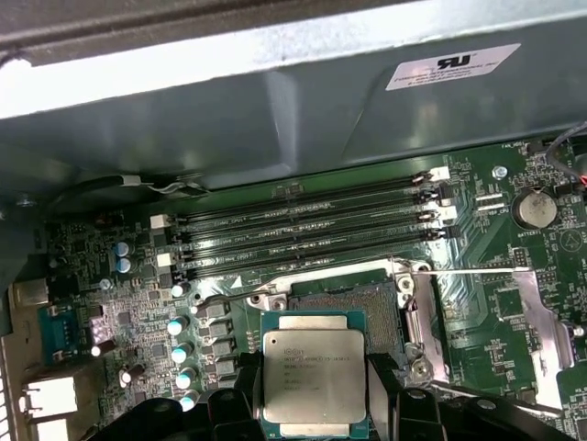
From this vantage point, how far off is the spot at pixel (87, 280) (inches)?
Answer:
Approximately 8.0in.
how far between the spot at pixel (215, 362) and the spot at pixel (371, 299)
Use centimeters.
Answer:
Approximately 9.1cm.
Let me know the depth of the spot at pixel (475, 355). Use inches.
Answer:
Approximately 7.8in.
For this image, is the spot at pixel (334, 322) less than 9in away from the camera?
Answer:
Yes.
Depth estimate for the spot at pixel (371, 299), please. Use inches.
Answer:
Approximately 7.8in.
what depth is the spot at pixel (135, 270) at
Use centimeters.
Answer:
Approximately 20.4cm.
